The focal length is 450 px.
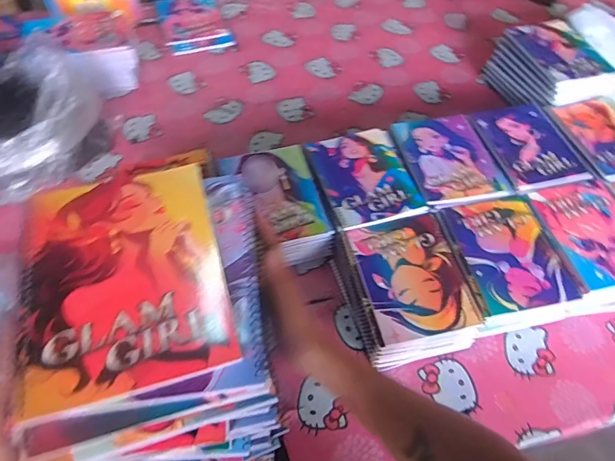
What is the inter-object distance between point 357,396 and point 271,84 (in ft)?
2.61

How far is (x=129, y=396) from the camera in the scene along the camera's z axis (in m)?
0.30

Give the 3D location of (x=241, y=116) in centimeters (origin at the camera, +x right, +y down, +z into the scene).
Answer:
(-14.1, -24.6, 96.3)

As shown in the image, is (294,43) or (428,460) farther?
(294,43)

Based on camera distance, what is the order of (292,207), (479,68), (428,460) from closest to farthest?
(428,460), (292,207), (479,68)

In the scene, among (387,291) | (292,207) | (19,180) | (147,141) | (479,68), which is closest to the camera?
(387,291)

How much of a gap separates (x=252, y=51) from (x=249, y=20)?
0.14m

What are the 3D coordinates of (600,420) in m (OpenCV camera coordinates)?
(0.417, 0.270, 0.618)

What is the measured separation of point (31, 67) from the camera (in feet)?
2.70

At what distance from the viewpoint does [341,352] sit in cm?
43.0

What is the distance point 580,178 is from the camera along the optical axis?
2.586 feet

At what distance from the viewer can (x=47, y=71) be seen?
2.679ft

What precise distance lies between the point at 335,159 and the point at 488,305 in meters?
0.35

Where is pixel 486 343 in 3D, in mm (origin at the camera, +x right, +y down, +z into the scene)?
(276, 174, 677)

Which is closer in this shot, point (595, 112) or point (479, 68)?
point (595, 112)

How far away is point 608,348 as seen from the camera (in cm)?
68.4

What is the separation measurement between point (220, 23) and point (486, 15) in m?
0.73

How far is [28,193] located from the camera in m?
0.83

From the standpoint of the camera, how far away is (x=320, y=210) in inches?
28.65

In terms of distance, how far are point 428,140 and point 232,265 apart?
1.871 feet

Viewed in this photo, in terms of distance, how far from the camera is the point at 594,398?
637 mm

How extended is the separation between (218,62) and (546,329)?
35.26 inches

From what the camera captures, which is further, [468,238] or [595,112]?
[595,112]
